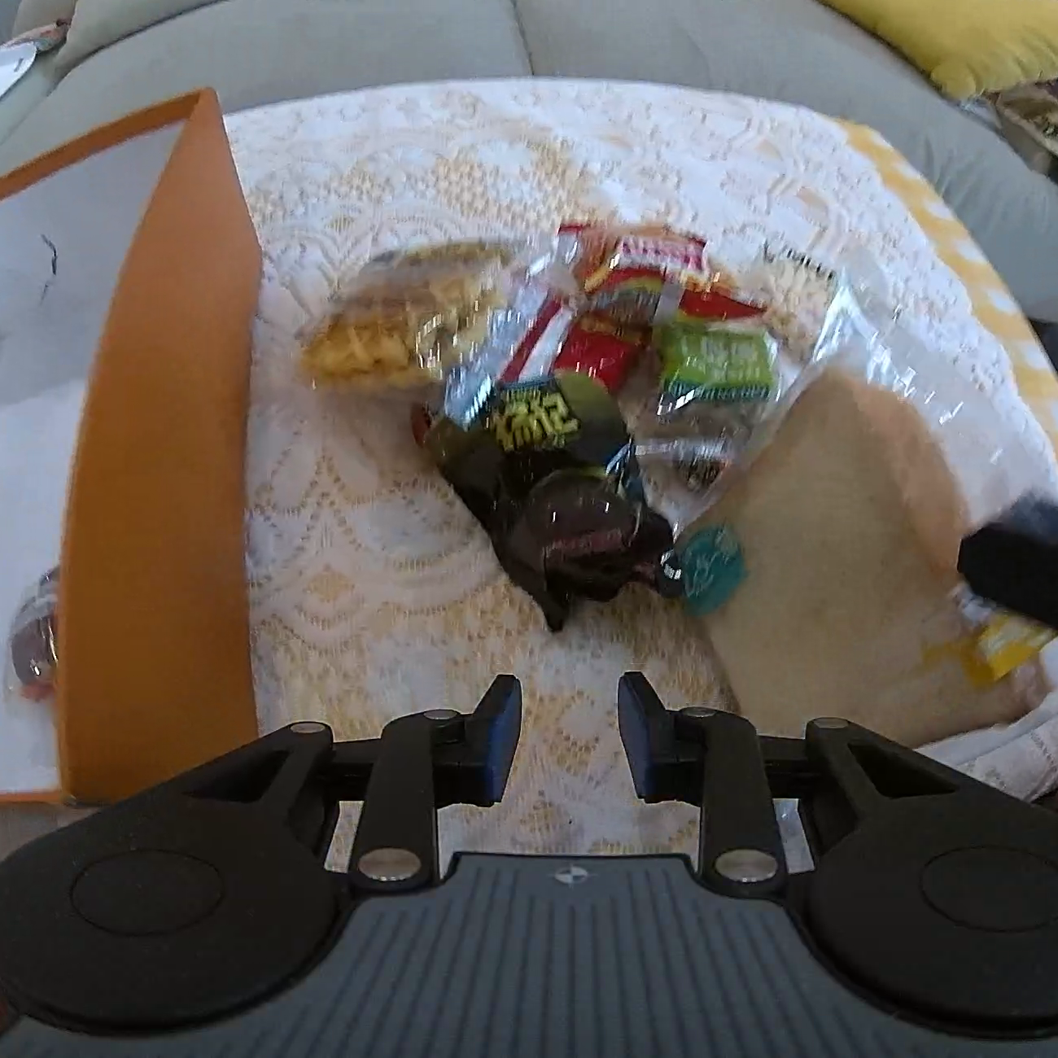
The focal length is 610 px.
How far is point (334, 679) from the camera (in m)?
0.208
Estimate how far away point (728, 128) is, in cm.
39.1
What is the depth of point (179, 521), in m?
0.159
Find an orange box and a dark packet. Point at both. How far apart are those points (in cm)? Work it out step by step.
Orange box: pixel (85, 295), depth ≈ 24.9 cm
Dark packet: pixel (546, 468), depth ≈ 21.6 cm
Difference in the image plane ≈ 30.2 cm
Depth difference = 24.9 − 21.6 = 3.3 cm
Distance = √(difference in the image plane² + depth difference²) = √(30.2² + 3.3²) = 30.4 cm
